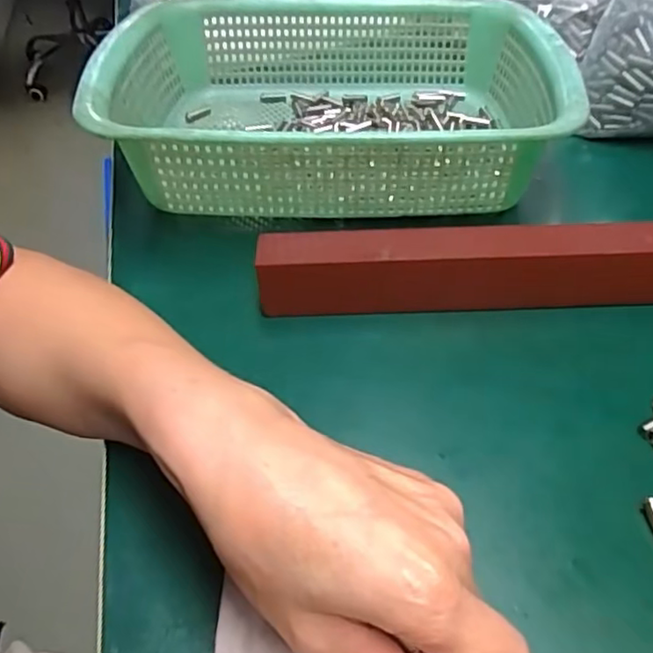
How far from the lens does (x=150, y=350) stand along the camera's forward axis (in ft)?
0.813

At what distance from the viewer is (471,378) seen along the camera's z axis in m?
0.310

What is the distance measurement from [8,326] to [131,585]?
0.125 meters

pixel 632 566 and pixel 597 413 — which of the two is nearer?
pixel 632 566

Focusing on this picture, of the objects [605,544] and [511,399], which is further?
[511,399]

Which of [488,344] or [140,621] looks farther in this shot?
[488,344]

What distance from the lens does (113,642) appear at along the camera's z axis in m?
0.234

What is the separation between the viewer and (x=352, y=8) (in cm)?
48.6

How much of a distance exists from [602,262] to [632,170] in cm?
20.8

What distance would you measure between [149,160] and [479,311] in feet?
0.669

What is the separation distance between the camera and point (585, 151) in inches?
18.89

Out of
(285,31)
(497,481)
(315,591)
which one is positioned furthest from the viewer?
(285,31)

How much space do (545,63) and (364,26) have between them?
159 millimetres

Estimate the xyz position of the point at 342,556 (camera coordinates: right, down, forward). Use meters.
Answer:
(0.005, 0.065, 0.180)

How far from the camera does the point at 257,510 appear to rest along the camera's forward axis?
191 mm

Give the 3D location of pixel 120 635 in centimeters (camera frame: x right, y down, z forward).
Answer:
(-7.2, 11.0, 23.5)

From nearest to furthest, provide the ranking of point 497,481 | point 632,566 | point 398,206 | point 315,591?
point 315,591
point 632,566
point 497,481
point 398,206

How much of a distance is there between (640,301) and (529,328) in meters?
0.065

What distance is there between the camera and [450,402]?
0.301 m

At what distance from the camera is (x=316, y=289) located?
1.095 ft

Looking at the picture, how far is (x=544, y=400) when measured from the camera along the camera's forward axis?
296mm

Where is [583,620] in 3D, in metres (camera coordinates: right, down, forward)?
(0.093, 0.106, 0.225)

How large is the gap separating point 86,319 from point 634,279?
0.273 meters
